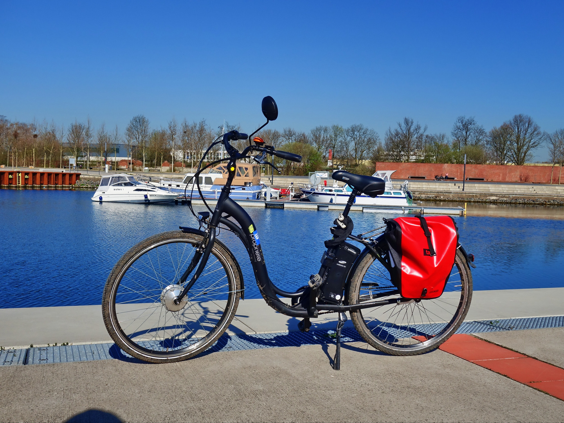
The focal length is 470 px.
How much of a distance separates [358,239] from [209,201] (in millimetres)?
21874

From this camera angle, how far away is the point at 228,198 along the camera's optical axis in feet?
10.9

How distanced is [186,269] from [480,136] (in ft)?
266

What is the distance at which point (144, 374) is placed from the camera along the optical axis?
2.84m

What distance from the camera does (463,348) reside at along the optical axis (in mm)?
3537

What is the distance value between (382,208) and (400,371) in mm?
25790

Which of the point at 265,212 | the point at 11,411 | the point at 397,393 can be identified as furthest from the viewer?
the point at 265,212

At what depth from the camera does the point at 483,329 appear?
4105mm

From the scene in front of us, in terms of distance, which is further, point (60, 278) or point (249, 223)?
point (60, 278)

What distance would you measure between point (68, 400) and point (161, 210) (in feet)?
75.7

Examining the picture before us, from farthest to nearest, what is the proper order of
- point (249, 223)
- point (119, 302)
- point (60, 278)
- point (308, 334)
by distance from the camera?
point (60, 278) > point (119, 302) > point (308, 334) > point (249, 223)

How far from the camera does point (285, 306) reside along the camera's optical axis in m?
3.27

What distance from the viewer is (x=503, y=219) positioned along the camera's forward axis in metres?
25.2

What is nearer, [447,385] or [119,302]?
[447,385]

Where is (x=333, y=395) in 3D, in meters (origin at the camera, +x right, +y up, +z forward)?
(0.29, -1.04, 2.65)

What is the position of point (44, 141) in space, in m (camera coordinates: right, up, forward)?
(-33.17, 9.74, 65.38)

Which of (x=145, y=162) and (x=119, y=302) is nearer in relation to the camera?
(x=119, y=302)

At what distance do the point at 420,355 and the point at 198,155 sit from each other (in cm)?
6181

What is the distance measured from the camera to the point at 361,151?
77.2m

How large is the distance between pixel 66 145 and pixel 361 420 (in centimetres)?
8476

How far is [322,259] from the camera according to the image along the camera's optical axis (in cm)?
348

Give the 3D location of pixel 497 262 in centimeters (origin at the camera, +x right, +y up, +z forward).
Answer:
(542, -128, 1180)

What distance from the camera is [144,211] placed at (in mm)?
23625
